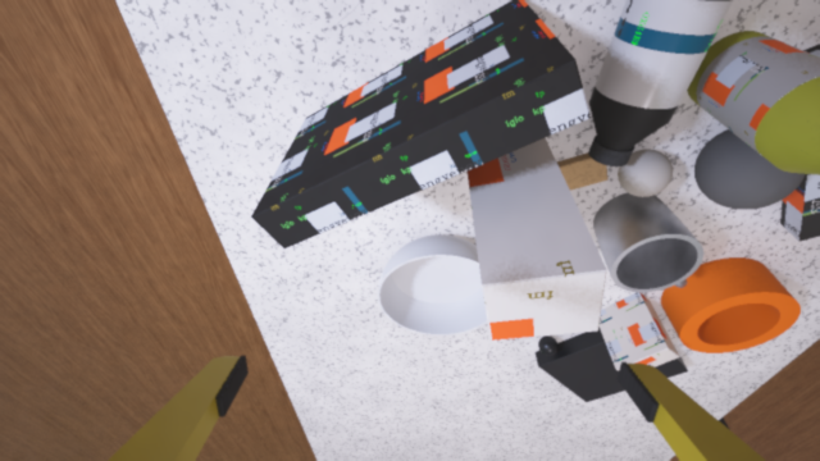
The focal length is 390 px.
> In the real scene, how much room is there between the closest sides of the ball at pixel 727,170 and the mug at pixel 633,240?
2.6 centimeters.
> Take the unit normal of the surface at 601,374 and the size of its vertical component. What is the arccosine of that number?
0 deg.
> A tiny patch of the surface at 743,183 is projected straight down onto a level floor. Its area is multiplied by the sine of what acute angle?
54 deg.
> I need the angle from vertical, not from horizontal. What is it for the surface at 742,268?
0 deg.
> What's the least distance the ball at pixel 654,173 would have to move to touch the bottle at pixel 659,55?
1.2 centimeters.
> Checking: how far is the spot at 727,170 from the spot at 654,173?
4.6 centimeters.
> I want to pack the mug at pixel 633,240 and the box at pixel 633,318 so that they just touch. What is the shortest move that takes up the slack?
6.3 centimeters.
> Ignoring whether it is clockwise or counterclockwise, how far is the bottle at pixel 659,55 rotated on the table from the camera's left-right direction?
87 deg.
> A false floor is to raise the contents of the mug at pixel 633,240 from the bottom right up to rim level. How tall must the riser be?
6.1 centimeters.
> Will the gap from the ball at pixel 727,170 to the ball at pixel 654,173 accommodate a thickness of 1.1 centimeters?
Yep.
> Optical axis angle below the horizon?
49 deg.
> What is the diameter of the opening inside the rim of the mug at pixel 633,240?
6.4 centimeters.
